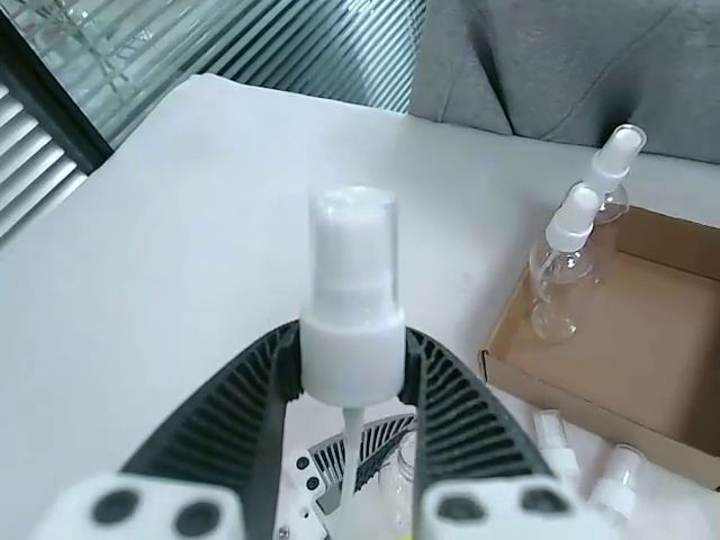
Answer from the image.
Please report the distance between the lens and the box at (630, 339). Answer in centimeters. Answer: 37.2 centimeters
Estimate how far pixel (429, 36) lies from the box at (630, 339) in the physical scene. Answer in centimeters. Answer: 31.3 centimeters
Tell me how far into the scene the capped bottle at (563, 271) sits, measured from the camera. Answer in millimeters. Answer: 323 millimeters
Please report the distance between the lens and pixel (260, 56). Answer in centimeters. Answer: 92.4 centimeters
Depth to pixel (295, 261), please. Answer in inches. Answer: 19.2 inches
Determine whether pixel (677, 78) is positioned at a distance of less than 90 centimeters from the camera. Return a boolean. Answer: True
